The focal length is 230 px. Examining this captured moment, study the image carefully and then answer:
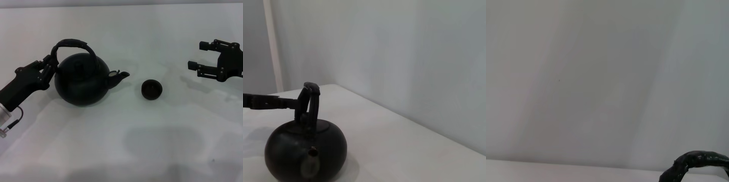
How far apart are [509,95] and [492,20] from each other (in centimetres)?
12.8

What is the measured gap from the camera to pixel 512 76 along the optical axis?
0.41m

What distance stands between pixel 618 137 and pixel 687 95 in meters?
0.24

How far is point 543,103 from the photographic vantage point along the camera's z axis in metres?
0.45

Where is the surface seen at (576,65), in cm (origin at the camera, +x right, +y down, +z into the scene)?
(-5.7, -5.3, 46.0)

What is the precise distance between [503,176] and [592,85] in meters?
0.23

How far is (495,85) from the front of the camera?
396 millimetres

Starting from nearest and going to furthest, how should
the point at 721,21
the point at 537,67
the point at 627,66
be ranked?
the point at 537,67 → the point at 627,66 → the point at 721,21

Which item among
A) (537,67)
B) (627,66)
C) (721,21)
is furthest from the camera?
(721,21)

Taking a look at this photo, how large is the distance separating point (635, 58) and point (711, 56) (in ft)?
0.88

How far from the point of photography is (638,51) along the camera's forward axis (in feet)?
1.73

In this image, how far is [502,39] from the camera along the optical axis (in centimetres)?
38.2

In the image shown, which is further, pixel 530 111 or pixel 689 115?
pixel 689 115

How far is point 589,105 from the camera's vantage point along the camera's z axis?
50.0 cm

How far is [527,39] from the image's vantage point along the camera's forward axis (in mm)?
402

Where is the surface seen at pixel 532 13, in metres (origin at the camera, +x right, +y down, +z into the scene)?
(-0.122, -0.134, 0.394)

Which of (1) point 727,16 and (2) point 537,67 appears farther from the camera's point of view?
(1) point 727,16

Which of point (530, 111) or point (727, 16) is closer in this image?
point (530, 111)

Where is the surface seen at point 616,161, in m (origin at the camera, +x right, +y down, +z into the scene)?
(0.028, 0.176, 0.583)

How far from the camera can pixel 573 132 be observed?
0.50m

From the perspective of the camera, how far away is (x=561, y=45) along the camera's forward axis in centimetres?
43.4

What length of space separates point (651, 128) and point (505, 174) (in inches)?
14.77

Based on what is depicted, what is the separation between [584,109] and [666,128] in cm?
27.1
